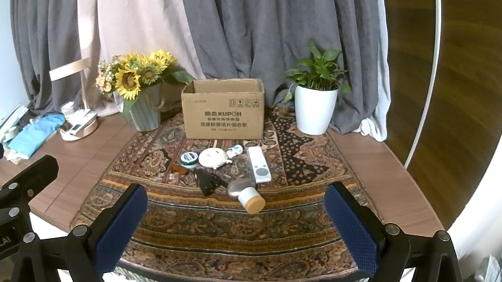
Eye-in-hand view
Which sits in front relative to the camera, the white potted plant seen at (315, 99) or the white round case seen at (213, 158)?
The closer one is the white round case.
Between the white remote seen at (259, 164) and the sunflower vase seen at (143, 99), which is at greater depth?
The sunflower vase is more distant.
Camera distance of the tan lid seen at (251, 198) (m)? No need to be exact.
Its depth is about 0.38 metres.
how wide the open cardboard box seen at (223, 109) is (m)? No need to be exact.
0.23 metres, roughly.
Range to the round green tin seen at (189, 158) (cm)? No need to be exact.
Maybe 53 centimetres.
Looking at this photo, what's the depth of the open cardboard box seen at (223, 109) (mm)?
Depth: 588 millimetres.
